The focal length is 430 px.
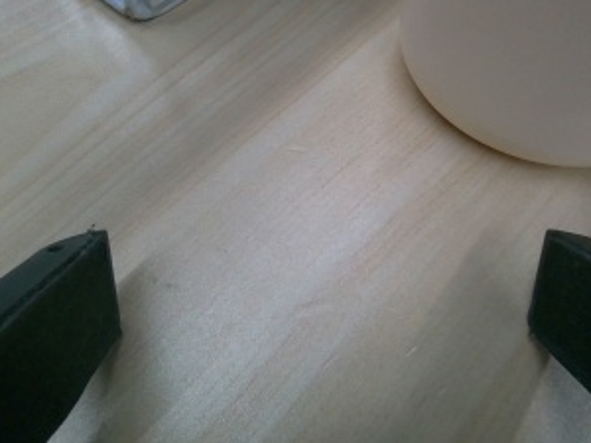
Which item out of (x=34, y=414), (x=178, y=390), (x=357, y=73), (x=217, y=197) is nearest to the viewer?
(x=34, y=414)

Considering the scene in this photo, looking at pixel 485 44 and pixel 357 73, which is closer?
pixel 485 44

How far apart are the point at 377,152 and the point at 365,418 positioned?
0.221 feet

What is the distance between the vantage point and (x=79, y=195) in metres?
0.109

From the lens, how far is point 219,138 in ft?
0.391

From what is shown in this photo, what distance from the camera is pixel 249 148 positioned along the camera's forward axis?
0.387ft

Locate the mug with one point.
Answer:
(552, 71)

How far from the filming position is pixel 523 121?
0.108 metres

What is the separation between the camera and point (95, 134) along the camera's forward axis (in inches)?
4.64

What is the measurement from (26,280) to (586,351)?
9.4 centimetres

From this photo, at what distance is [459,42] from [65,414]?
117 mm

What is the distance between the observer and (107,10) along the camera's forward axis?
141 mm

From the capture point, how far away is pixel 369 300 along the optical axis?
0.328 feet

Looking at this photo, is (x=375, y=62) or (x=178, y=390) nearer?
(x=178, y=390)

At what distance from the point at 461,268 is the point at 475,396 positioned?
29 mm

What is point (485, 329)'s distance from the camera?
0.098 meters

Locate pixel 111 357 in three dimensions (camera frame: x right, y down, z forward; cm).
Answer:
(-4.0, 3.0, 9.2)

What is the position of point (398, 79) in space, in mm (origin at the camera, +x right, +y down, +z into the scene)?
(32, -43, 132)
